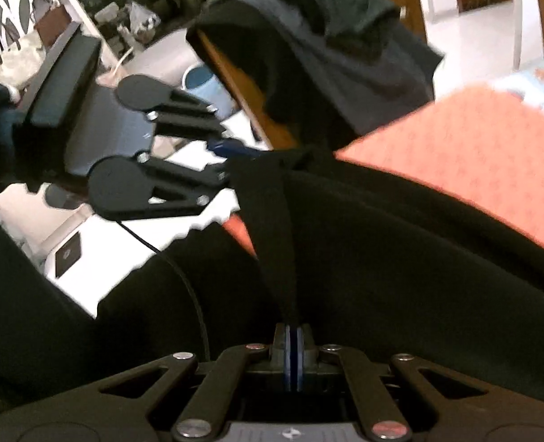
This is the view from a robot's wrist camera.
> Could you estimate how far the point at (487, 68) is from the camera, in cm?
153
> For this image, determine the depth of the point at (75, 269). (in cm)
179
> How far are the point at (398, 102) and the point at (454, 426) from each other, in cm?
57
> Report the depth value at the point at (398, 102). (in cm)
53
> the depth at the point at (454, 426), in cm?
5
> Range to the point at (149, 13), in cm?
264
